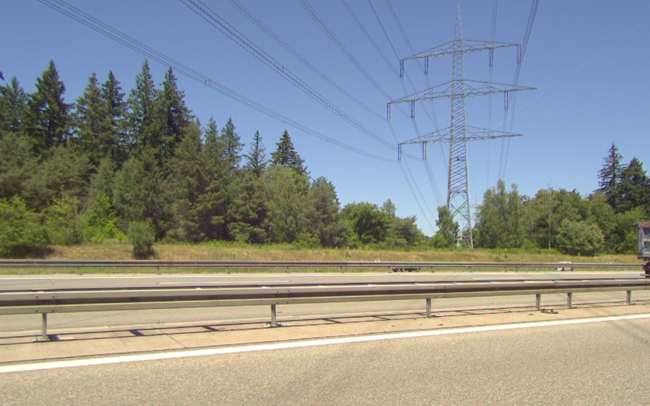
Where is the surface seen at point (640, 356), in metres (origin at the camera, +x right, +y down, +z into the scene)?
(4.58, 2.16, 7.62)

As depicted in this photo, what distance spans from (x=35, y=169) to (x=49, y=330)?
76255 millimetres

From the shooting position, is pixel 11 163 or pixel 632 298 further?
pixel 11 163

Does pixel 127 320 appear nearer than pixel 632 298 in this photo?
Yes

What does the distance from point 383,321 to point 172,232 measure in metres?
71.3

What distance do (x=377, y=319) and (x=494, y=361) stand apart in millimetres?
3931

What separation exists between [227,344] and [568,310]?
31.0 feet

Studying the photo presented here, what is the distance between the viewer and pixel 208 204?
78.1 m

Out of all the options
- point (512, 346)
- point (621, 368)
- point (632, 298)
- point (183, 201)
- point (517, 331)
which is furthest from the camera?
point (183, 201)

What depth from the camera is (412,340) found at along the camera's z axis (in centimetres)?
836

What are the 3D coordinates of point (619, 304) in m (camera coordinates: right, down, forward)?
(8.53, 2.89, 15.28)

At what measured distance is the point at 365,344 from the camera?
26.0ft

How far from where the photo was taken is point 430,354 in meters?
7.29

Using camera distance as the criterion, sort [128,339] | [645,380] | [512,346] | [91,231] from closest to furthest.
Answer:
[645,380], [128,339], [512,346], [91,231]

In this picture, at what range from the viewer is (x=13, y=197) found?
6618cm

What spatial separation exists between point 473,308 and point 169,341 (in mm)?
8255

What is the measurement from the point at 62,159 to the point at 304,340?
79.0 m

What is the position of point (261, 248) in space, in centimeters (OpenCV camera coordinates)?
(-929, 626, 7226)

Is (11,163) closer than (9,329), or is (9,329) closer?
(9,329)

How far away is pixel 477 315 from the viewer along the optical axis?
1157 cm

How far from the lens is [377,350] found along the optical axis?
7.45 meters

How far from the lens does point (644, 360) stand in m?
7.39

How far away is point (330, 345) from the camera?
25.3 feet
